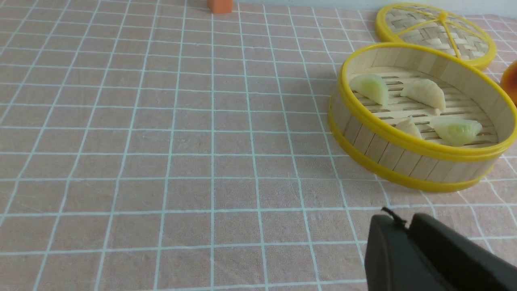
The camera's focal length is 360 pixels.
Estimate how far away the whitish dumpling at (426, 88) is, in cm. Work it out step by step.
Physical size ≈ 3.1 cm
Endpoints: (422, 102), (430, 80)
Size in pixels = √((430 - 422)² + (102 - 80)²) = 23 px
Depth = focal length · physical size / size in pixels = 360 · 3.1 / 23 = 48.5 cm
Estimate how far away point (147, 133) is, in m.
0.436
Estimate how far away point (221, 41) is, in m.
0.601
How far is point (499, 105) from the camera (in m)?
0.477
